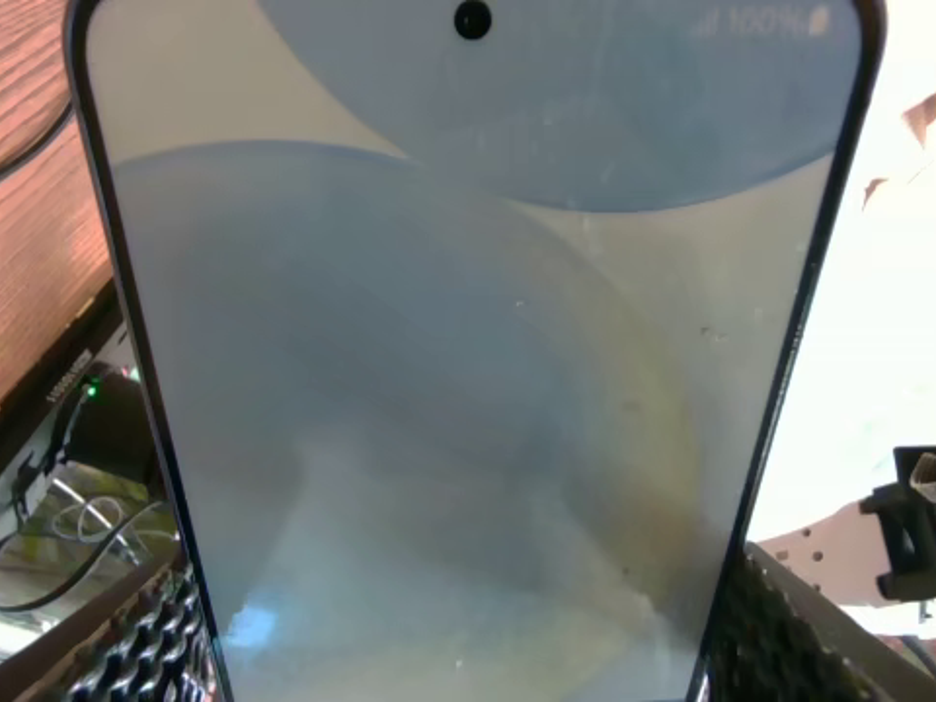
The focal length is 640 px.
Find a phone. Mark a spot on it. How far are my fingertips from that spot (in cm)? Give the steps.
Where the fingertips would meet: pixel (430, 576), depth ≈ 9.5 cm
Phone: pixel (467, 205), depth ≈ 6.7 cm
Forward = object depth − fingertip depth = 6.7 − 9.5 = -2.8 cm
Right of the fingertips ≈ 0.4 cm
Down from the fingertips ≈ -4.9 cm
Total distance = √(forward² + right² + down²) = √((-2.8)² + 0.4² + (-4.9)²) = 5.7 cm
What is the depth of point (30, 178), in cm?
31.3
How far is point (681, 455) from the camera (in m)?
0.08
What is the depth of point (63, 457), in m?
0.38
